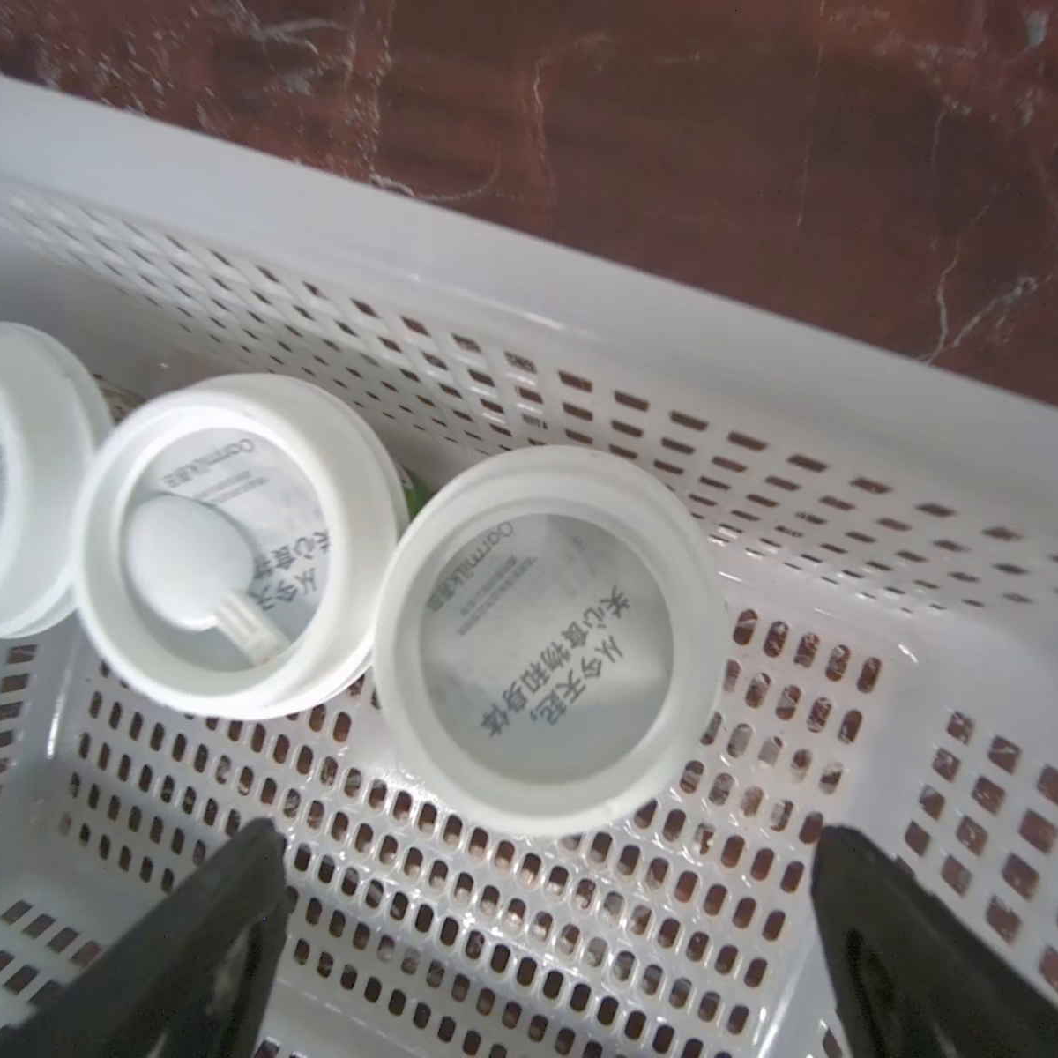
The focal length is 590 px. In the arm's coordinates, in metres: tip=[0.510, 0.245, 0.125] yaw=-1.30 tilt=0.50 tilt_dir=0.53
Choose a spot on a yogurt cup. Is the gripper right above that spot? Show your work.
Yogurt cup: at (535, 643)
Spot straight below the gripper: (562, 804)
Gap right in the image ≈ -0.006 m
Gap up in the image ≈ 0.028 m
Image right, in the arm's axes = (cos(yaw), sin(yaw)) = (cos(-1.30), sin(-1.30)) = (0.267, -0.964)
Image up, in the arm's axes = (-sin(yaw), cos(yaw)) = (0.964, 0.267)
Move = gap right * image right + gap up * image up = -0.006 * (0.267, -0.964) + 0.028 * (0.964, 0.267) = (0.025, 0.013) m
Goal = tip + move = (0.510, 0.245) + (0.025, 0.013) = (0.535, 0.258) m
Length of the move = sqrt(0.025^2 + 0.013^2) = 0.028 m
Lined up (within 0.02 m)? 0.028 >= 0.02, so no
